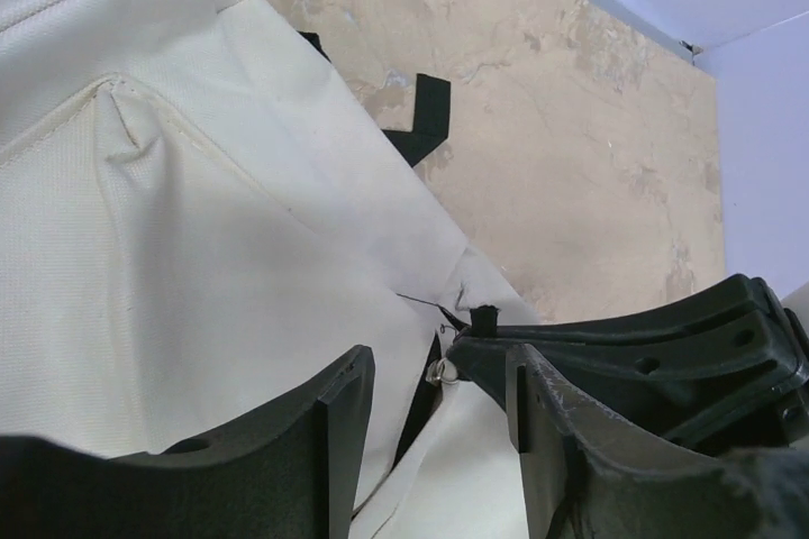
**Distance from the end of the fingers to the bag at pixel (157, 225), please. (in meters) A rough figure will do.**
0.11 meters

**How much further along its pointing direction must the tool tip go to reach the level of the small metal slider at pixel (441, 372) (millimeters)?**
35 millimeters

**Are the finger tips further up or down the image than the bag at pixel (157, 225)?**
down

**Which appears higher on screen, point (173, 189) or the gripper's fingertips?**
point (173, 189)

